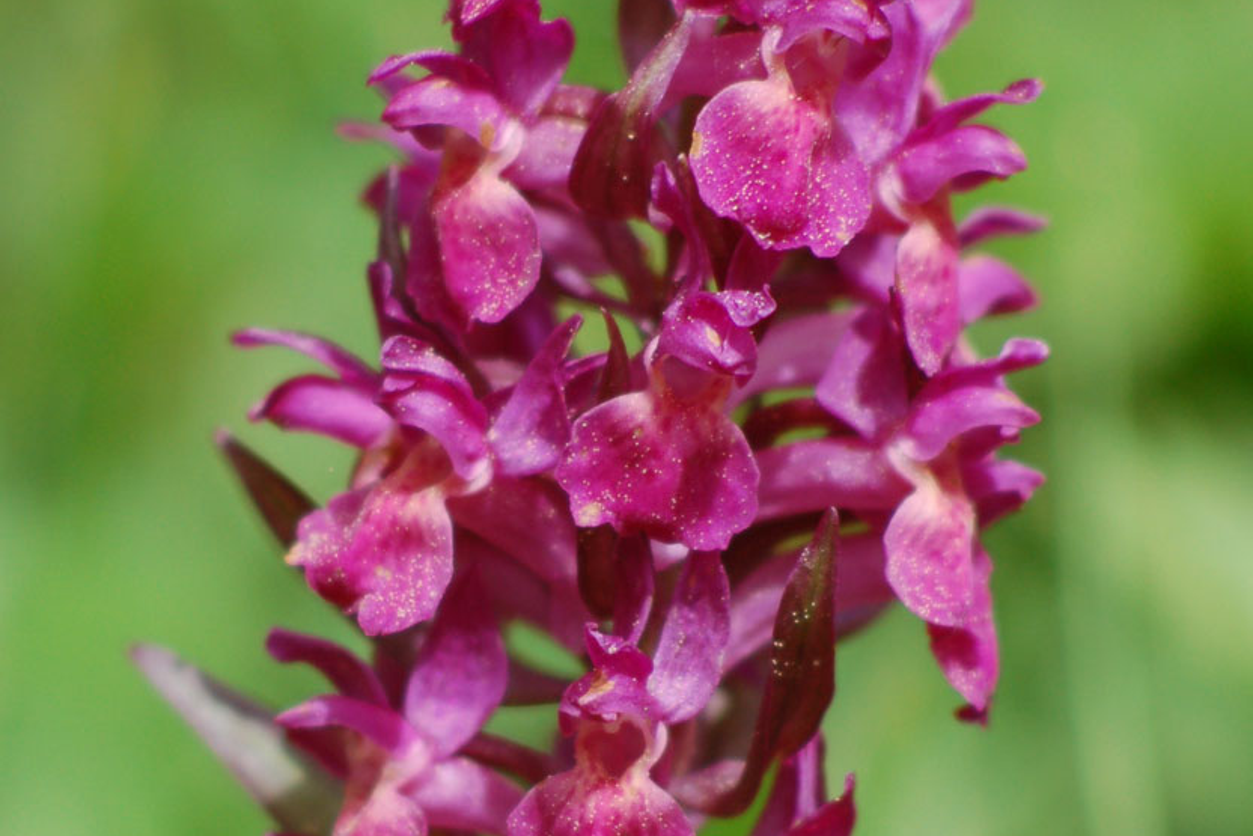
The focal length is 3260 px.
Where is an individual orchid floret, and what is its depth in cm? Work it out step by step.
Position in the image: (923, 482)
Endpoints: (874, 309), (982, 713)
Size in the image = √((982 − 874)² + (713 − 309)²) = 418 px
Actual size ≈ 2.0 cm
Depth = focal length × actual size / size in the image = 3260 × 2.0 / 418 = 15.6 cm
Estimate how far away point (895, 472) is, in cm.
15.7
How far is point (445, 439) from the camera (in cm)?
15.5
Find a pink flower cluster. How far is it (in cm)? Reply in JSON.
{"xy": [636, 443], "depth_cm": 15.0}
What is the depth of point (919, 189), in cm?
15.9
